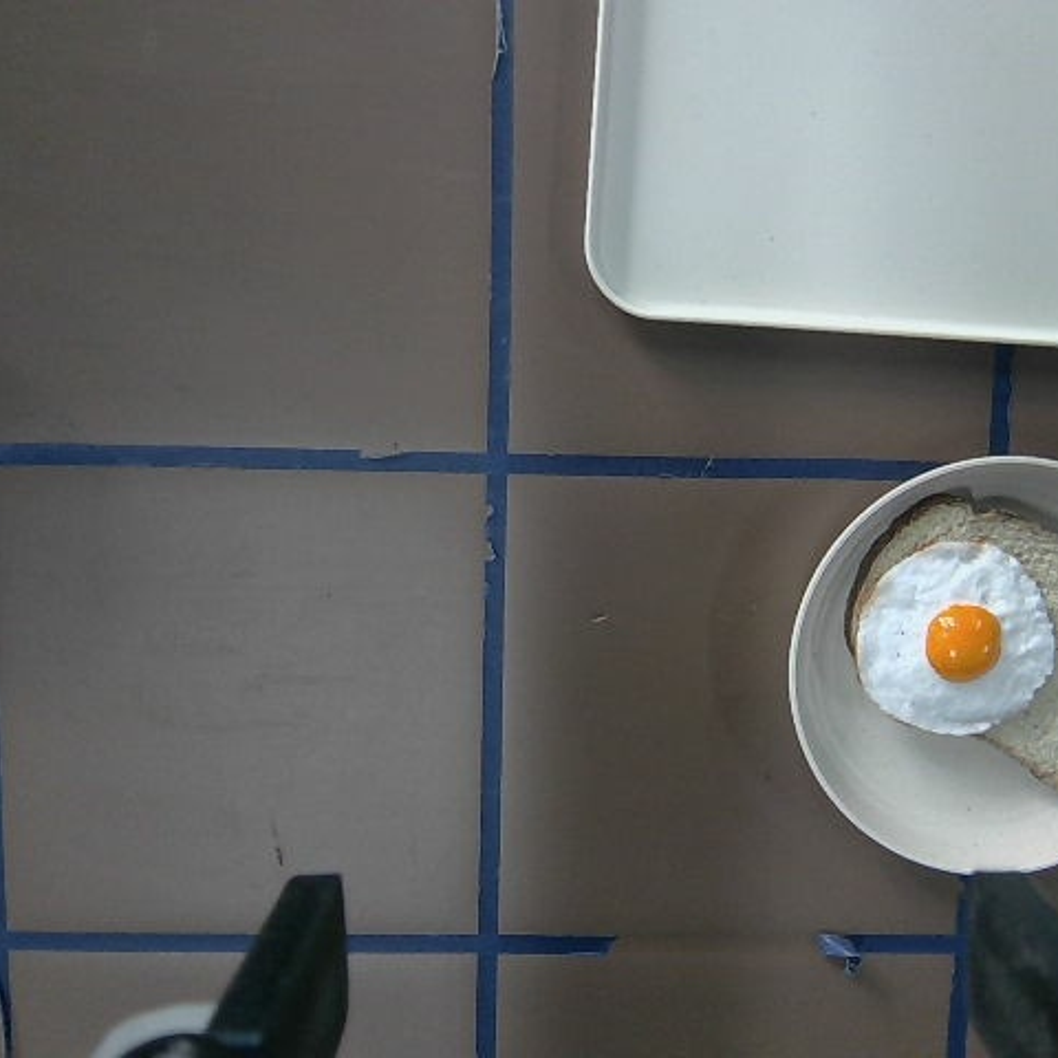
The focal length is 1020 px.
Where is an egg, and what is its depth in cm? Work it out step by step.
Pixel: (955, 644)
Opposite edges: (856, 638), (1054, 638)
Apparent span = 1054 - 856 = 198 px
True span: about 9.2 cm
Depth = focal length * true span / apparent span = 1020 * 9.2 / 198 = 47.4 cm
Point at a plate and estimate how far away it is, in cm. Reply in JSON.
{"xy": [946, 803], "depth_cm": 50.5}
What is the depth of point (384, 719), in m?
0.496
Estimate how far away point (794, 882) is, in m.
0.512
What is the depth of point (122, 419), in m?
0.477
